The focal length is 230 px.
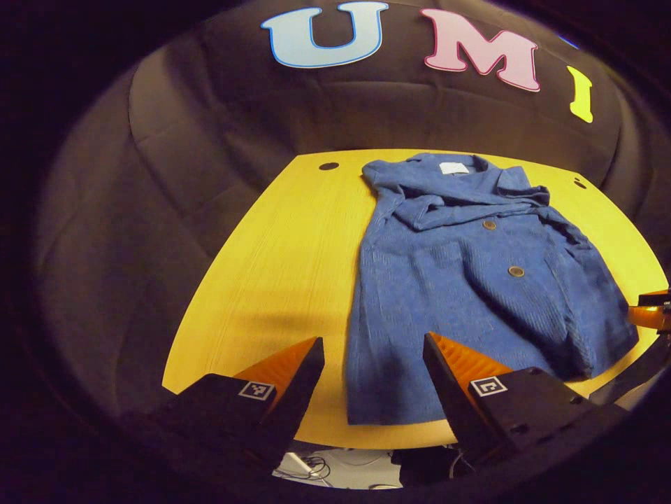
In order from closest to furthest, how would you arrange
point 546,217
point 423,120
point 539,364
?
point 539,364 → point 546,217 → point 423,120

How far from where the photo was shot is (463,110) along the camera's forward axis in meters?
0.434

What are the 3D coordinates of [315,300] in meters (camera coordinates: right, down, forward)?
(-0.026, 0.069, 0.273)

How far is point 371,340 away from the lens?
20.7cm

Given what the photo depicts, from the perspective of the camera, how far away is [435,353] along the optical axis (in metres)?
0.105

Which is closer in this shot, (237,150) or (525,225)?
(525,225)

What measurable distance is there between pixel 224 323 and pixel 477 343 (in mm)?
311

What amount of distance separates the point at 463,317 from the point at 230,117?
0.830 metres

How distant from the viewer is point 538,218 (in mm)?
274

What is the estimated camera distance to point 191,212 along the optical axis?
671 mm

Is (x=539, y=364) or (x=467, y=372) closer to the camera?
(x=467, y=372)

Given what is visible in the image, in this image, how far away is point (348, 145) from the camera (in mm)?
639

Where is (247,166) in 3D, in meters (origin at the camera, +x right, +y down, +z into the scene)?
(-0.327, -0.344, 0.714)

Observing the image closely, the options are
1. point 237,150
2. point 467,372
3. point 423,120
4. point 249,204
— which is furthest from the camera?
point 249,204

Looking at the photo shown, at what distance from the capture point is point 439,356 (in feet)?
0.327

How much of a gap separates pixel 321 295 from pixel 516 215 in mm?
355

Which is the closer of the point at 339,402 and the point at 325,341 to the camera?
the point at 339,402

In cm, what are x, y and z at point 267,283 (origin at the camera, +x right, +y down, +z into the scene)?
(-9.9, 5.1, 30.9)

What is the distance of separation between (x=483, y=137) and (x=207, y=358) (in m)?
0.872

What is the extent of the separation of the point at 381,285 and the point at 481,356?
0.170 metres

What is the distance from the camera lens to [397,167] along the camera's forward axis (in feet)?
1.356

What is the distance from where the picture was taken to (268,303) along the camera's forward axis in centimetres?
28.3

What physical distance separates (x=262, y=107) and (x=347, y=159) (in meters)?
0.341
